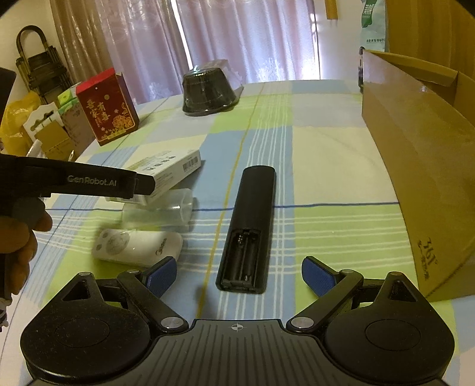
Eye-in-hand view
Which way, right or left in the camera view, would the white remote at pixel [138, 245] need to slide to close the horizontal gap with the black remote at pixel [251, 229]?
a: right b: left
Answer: a
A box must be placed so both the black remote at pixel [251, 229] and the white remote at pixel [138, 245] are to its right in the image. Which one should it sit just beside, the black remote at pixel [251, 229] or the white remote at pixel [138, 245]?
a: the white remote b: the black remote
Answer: a
